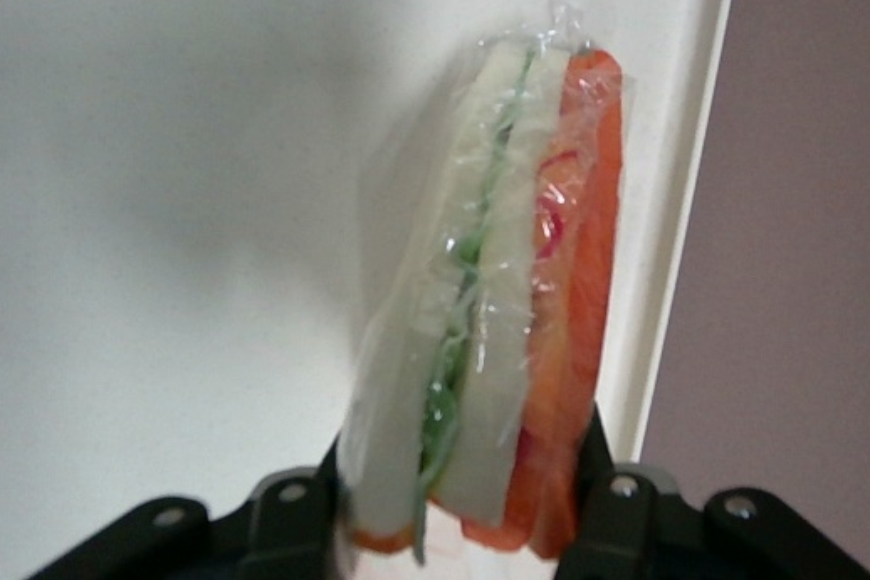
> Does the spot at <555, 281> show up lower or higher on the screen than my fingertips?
higher
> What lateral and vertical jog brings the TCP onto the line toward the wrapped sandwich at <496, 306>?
right: 0.005 meters / up: 0.038 meters
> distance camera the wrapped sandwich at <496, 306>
0.123 meters
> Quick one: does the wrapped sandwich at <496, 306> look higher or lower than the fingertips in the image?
higher
